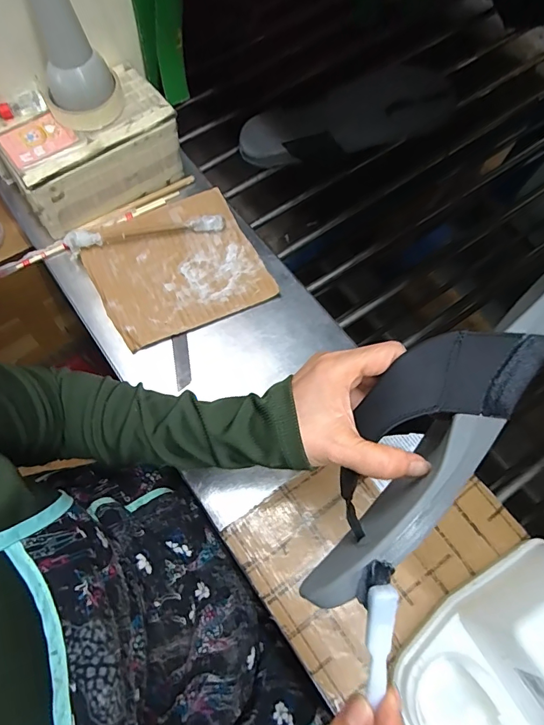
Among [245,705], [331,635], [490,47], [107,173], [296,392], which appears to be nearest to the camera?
[296,392]

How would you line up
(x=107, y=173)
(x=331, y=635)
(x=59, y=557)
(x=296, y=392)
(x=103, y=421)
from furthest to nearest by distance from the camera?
(x=107, y=173) > (x=331, y=635) > (x=103, y=421) > (x=296, y=392) > (x=59, y=557)

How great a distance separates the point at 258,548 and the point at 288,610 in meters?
0.056

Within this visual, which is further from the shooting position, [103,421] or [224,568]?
[224,568]

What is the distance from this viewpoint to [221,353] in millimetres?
467

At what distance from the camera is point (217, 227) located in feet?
1.698

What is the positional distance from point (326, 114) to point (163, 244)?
0.295 meters

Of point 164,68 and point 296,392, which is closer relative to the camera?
point 296,392

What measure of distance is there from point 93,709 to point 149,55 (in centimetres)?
71.2

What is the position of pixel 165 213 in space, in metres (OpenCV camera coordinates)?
(-0.136, -0.185, 0.525)

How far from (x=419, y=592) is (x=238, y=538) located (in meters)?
0.168

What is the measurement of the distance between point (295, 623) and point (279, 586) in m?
0.031

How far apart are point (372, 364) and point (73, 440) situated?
0.255 meters

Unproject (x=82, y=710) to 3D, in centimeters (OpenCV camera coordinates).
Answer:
(-9.0, 16.5, 18.8)

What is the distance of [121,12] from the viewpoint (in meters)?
0.535

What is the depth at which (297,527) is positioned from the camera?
1.320 ft

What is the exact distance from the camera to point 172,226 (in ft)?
1.687

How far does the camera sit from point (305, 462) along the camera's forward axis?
0.269 metres

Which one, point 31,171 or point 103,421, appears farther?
point 31,171

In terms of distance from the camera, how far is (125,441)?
0.319m

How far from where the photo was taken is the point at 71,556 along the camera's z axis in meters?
0.216

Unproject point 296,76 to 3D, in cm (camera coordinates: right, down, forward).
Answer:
(3.5, -47.8, 73.2)

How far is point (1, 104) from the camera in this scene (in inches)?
17.99
